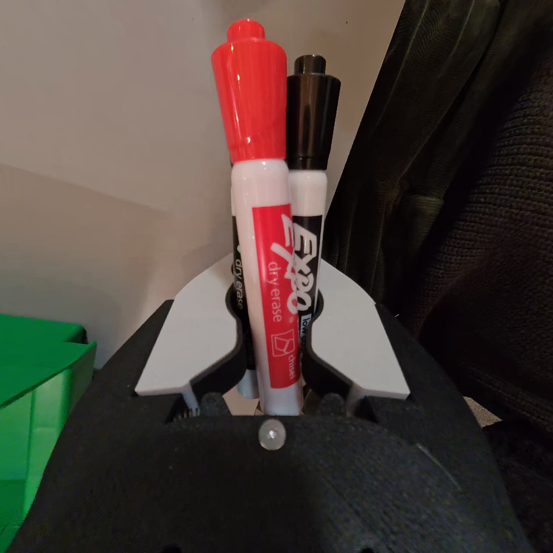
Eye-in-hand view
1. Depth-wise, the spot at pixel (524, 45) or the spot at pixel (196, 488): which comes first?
In this photo, of the spot at pixel (524, 45) and the spot at pixel (196, 488), the one closer to the camera is the spot at pixel (196, 488).
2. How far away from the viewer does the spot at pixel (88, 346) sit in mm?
The camera sees the spot at pixel (88, 346) at a depth of 129 mm.
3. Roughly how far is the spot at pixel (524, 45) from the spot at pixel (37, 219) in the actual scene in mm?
The vector from the spot at pixel (524, 45) to the spot at pixel (37, 219) has a length of 384 mm.
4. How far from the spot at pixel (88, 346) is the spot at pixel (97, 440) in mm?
The vector from the spot at pixel (97, 440) to the spot at pixel (88, 346) has a length of 100 mm.
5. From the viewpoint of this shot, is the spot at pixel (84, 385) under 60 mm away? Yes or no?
No
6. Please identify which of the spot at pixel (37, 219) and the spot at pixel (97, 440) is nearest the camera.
Of the spot at pixel (97, 440) and the spot at pixel (37, 219), the one nearer the lens is the spot at pixel (97, 440).
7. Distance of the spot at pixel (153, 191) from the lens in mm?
Measured from the camera, the spot at pixel (153, 191) is 145 mm away.
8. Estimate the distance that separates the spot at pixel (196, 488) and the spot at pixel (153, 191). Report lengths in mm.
The spot at pixel (196, 488) and the spot at pixel (153, 191) sit about 151 mm from each other.
